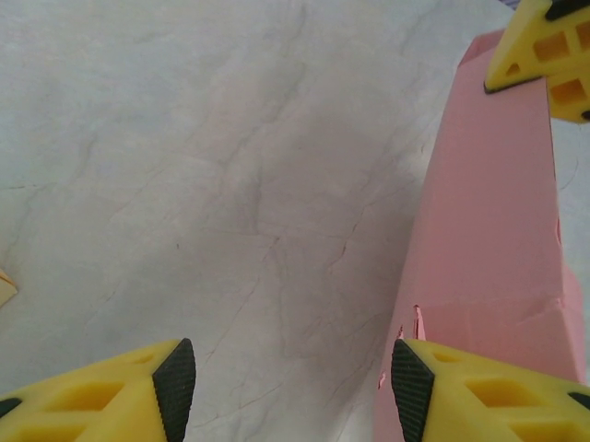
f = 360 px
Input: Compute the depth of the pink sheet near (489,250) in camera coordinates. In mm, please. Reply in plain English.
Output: Approximately 98 millimetres.
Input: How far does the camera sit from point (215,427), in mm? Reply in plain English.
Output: Close to 225 millimetres.
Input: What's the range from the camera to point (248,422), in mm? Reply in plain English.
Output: Close to 229 millimetres.
